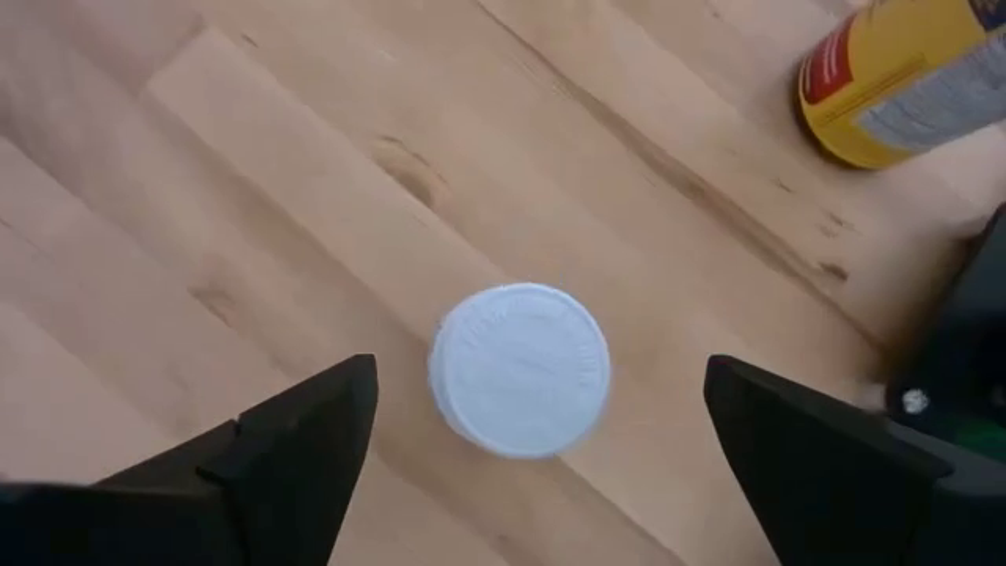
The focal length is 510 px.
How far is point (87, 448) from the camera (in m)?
0.196
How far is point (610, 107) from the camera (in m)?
0.243
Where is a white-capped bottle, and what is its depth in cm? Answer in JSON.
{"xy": [522, 370], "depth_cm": 12.5}
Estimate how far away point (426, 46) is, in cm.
23.7
